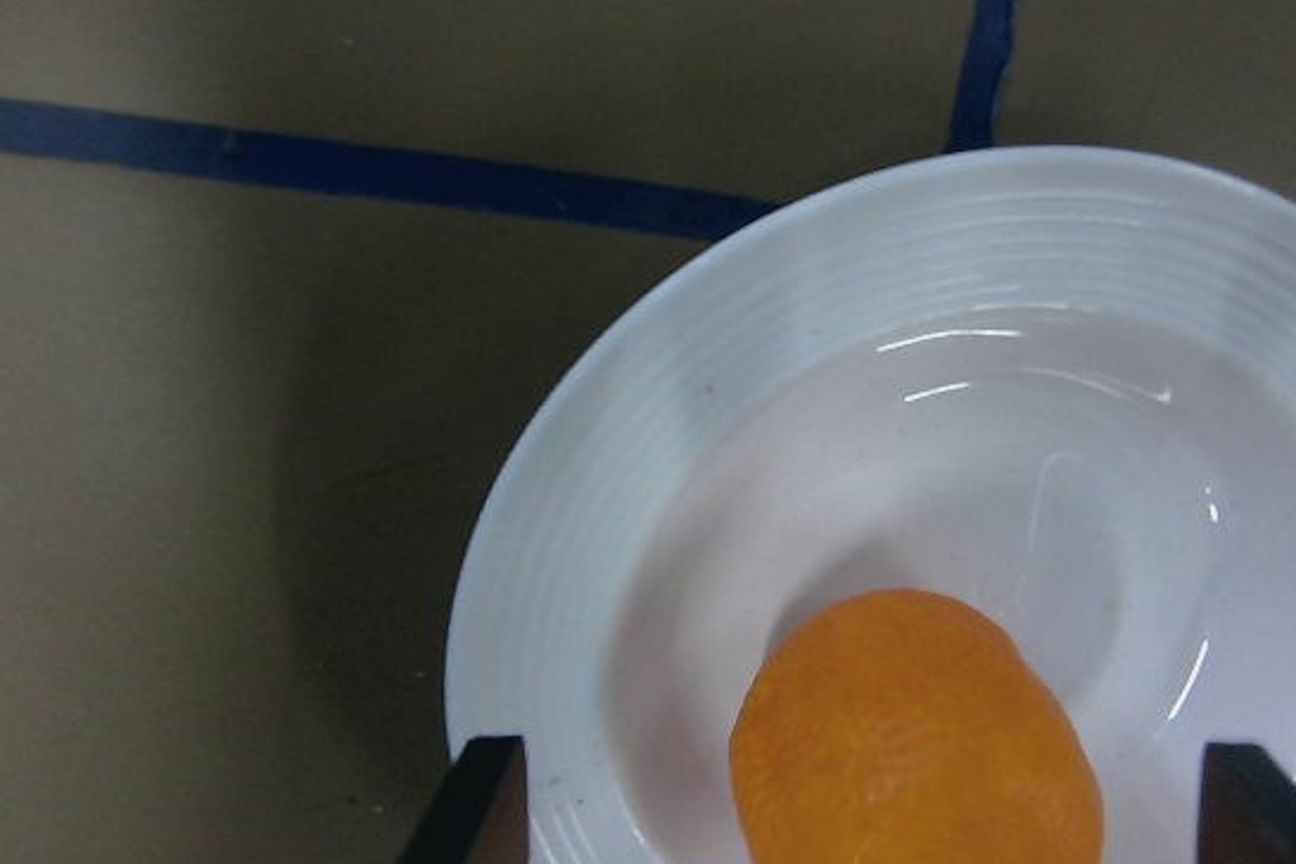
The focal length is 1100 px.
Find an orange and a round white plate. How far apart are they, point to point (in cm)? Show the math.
Orange: pixel (915, 784), depth ≈ 18.9 cm
Round white plate: pixel (1100, 395), depth ≈ 21.5 cm
Difference across the image ≈ 7.8 cm
Depth difference = 21.5 - 18.9 = 2.6 cm
Distance = √(difference across the image² + depth difference²) = √(7.8² + 2.6²) = 8.2 cm
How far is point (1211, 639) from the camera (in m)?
0.245
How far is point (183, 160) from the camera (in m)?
0.197
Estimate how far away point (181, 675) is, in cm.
23.1
